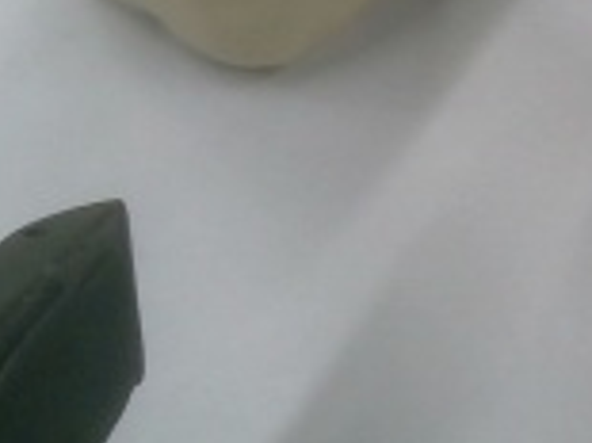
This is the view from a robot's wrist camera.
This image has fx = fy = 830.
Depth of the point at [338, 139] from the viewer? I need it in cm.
approximately 18.4 centimetres

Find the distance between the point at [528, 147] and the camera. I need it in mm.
approximately 181 millimetres

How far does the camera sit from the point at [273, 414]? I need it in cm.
approximately 15.8 centimetres

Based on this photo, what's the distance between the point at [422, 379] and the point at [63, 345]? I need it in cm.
approximately 9.3 centimetres

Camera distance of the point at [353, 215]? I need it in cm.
approximately 17.6 centimetres

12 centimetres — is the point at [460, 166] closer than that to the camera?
no

